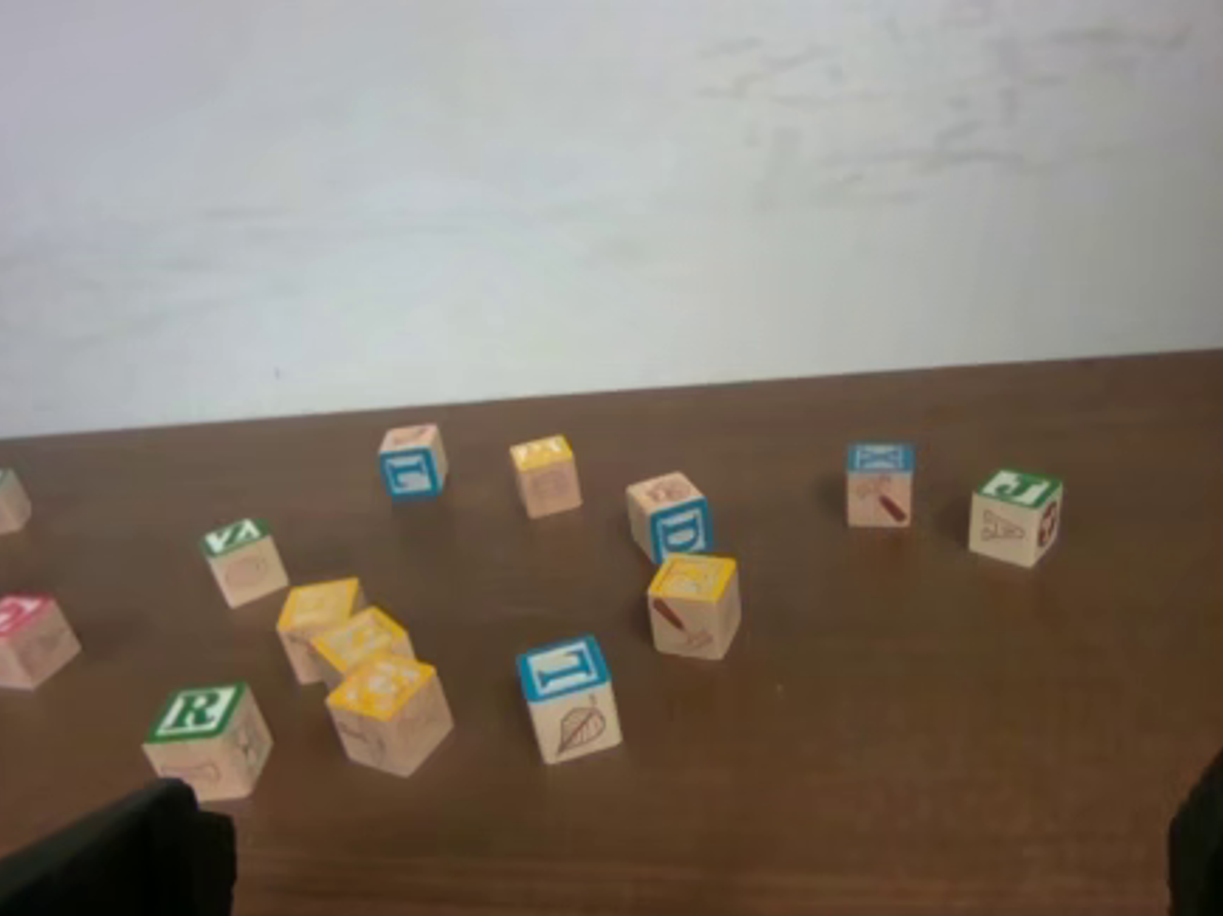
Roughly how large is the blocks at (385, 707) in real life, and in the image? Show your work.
True size ≈ 4.1 cm
Edge pixels: (352, 673), (429, 751)
Size in pixels = √((429 − 352)² + (751 − 673)²) = 110 px
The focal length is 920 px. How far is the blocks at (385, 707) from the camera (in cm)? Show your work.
Distance from the camera = focal length × true size ÷ size in pixels = 920 × 4.1 ÷ 110 = 34.3 cm
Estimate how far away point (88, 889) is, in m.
0.072
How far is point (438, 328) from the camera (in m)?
0.635
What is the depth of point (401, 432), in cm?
54.5
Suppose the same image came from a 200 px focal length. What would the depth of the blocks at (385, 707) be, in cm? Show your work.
Distance from the camera = focal length × true size ÷ size in pixels = 200 × 4.1 ÷ 110 = 7.5 cm
